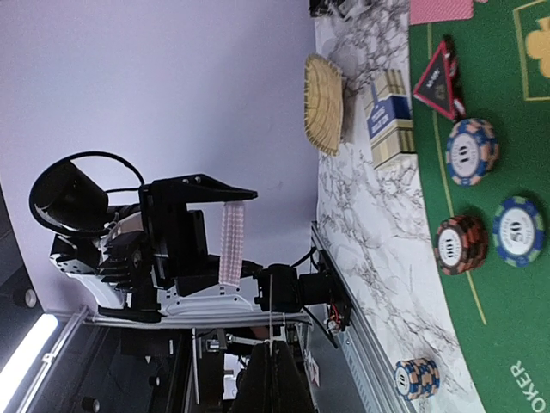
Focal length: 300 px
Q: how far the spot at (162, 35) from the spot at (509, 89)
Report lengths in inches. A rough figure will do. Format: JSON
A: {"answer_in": 26}
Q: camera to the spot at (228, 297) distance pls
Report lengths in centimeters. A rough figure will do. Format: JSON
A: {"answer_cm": 51}
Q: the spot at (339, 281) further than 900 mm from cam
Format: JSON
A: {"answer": false}
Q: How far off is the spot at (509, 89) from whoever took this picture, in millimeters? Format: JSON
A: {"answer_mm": 125}
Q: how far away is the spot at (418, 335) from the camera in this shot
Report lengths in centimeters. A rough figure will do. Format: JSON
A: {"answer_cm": 25}
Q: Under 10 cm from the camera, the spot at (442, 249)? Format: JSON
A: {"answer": false}
